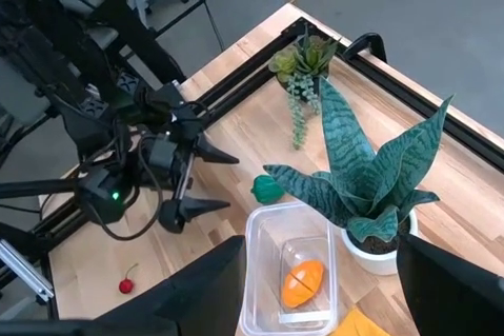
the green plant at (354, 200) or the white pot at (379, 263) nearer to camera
green plant
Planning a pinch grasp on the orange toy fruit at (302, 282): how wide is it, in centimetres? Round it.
5
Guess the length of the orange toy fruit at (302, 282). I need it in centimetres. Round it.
8
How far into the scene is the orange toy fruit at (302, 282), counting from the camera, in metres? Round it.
0.47
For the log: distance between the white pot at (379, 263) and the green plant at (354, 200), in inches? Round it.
5
